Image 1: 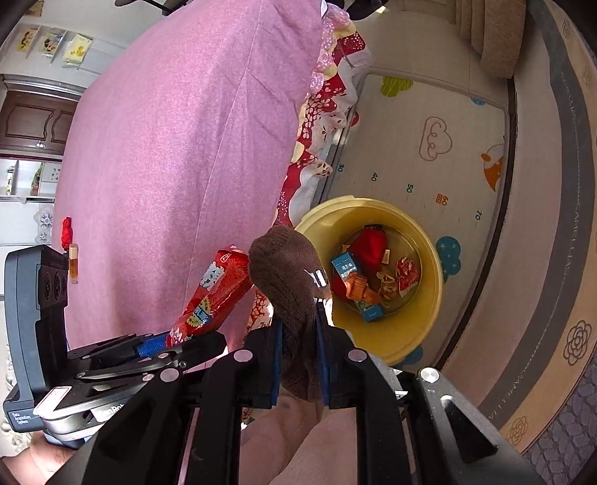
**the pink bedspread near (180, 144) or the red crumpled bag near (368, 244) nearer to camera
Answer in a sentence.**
Of the pink bedspread near (180, 144) and the red crumpled bag near (368, 244), the shallower in depth is the pink bedspread.

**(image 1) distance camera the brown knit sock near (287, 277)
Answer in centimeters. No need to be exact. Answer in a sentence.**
Relative to the camera, the brown knit sock near (287, 277) sits at a depth of 11 cm.

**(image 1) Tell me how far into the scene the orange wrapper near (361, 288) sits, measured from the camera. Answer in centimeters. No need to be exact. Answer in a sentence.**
The orange wrapper near (361, 288) sits 52 cm from the camera.

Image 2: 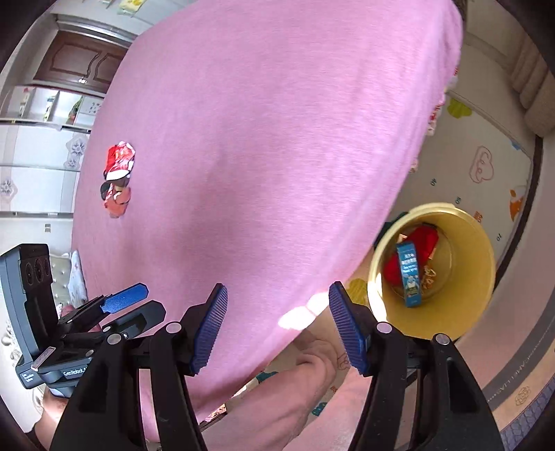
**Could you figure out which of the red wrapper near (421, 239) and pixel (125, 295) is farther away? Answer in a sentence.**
Of the red wrapper near (421, 239) and pixel (125, 295), the one sitting further away is the red wrapper near (421, 239).

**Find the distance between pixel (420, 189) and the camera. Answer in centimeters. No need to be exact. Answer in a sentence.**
Pixel (420, 189) has a depth from the camera of 54 cm.

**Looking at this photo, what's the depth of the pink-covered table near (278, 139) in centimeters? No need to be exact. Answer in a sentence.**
The camera sees the pink-covered table near (278, 139) at a depth of 20 cm.

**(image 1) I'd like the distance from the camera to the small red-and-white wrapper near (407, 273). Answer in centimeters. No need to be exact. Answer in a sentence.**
The image puts the small red-and-white wrapper near (407, 273) at a depth of 54 cm.

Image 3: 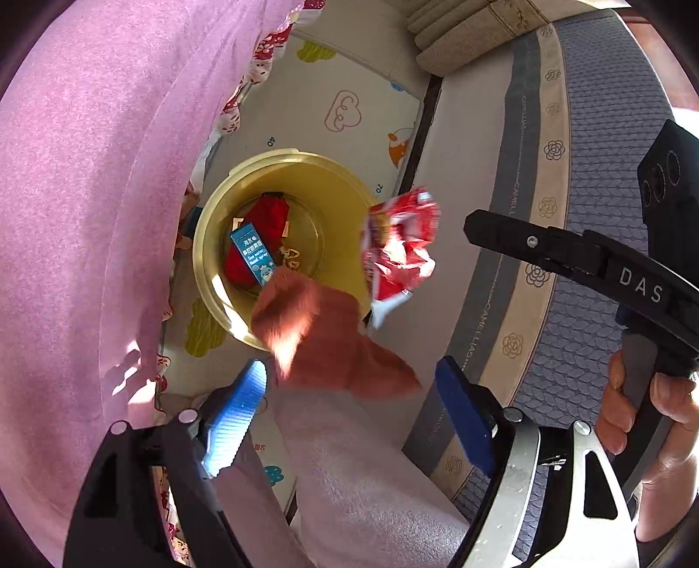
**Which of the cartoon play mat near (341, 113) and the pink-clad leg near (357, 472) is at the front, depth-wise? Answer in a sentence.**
Of the cartoon play mat near (341, 113) and the pink-clad leg near (357, 472), the shallower in depth is the pink-clad leg.

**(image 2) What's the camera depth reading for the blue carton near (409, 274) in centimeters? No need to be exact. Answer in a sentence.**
The distance from the camera to the blue carton near (409, 274) is 49 cm.

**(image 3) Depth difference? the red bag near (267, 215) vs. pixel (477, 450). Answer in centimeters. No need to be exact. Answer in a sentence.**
Relative to the camera, the red bag near (267, 215) is deeper than pixel (477, 450) by 44 cm.

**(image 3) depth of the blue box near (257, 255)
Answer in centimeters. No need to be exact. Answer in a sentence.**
The camera is separated from the blue box near (257, 255) by 49 cm.

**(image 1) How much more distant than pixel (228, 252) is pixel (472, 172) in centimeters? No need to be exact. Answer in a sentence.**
With pixel (228, 252) set to zero depth, pixel (472, 172) sits at 32 cm.

